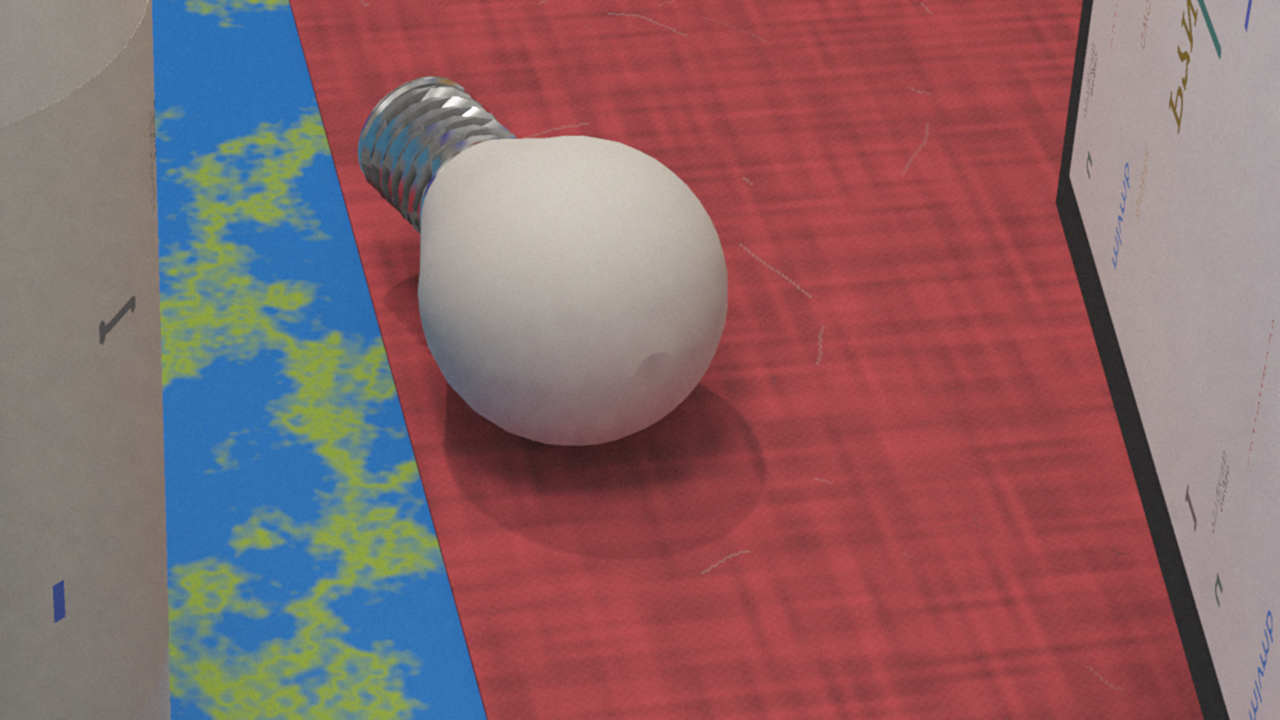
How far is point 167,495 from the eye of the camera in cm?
69.2

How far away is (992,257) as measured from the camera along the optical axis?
0.763 metres

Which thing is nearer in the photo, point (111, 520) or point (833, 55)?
point (111, 520)

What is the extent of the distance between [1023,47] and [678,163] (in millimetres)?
89

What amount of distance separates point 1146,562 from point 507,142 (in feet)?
0.447

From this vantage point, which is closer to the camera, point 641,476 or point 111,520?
point 111,520

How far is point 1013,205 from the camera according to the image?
0.779 meters

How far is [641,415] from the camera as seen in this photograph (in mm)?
687

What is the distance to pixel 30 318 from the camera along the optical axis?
522 millimetres

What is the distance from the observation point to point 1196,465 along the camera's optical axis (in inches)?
20.37

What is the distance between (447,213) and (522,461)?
48 millimetres

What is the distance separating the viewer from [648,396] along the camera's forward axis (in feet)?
2.242

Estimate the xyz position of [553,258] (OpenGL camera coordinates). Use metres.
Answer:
(-0.015, 0.017, -0.672)

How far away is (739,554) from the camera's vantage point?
68.4cm

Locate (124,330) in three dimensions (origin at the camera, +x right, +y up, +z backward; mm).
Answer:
(-71, 4, -543)

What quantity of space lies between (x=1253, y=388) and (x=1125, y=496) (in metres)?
0.218

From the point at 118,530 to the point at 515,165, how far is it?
0.148m

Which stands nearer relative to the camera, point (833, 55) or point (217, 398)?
point (217, 398)

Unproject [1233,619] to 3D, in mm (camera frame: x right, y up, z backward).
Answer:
(75, -33, -497)

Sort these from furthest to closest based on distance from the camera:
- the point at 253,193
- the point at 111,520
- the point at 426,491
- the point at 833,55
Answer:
the point at 833,55 > the point at 253,193 > the point at 426,491 > the point at 111,520

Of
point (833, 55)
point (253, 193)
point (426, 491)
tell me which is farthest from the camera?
point (833, 55)

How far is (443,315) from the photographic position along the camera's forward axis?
2.242ft

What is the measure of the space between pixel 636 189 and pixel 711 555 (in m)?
0.065
